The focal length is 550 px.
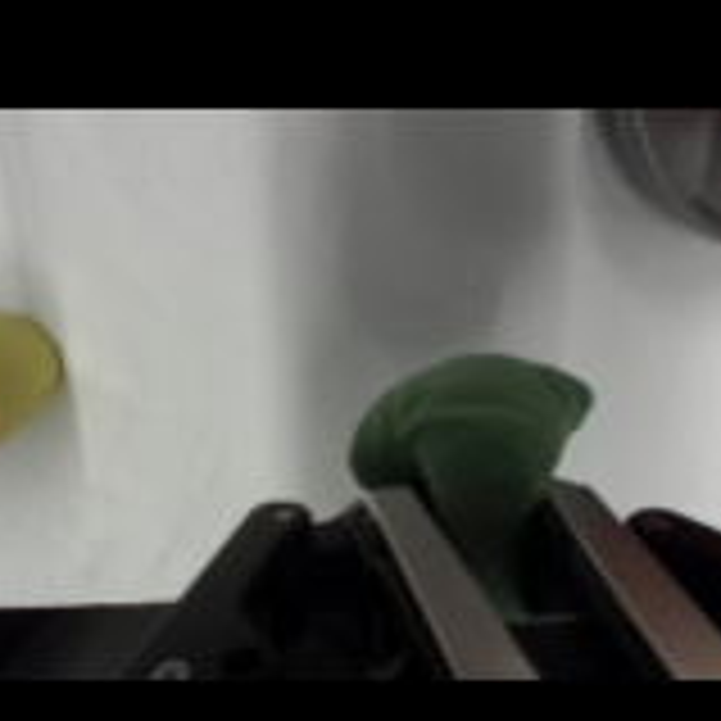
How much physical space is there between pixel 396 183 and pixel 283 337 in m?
0.104

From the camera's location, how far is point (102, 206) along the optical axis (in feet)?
0.971

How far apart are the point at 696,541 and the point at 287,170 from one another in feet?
0.842

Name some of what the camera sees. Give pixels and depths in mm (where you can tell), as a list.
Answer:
- white table [192,228]: 300 mm
- green triangle [473,442]

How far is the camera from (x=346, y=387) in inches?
12.70

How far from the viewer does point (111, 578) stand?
345mm

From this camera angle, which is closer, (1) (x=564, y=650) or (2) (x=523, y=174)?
(1) (x=564, y=650)

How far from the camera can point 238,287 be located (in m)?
0.308

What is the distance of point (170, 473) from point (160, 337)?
0.277 ft

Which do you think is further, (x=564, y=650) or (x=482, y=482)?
(x=482, y=482)

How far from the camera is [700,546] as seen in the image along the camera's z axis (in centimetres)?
9.9

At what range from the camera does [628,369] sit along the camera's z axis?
326 mm

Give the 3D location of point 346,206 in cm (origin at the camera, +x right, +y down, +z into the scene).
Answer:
(-0.7, -8.2, 30.0)

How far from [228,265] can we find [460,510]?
0.742 ft

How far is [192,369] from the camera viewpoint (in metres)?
0.317

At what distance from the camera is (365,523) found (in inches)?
4.39

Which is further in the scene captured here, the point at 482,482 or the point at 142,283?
the point at 142,283

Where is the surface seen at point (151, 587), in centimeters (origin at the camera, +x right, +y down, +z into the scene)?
(-13.6, 14.8, 34.8)
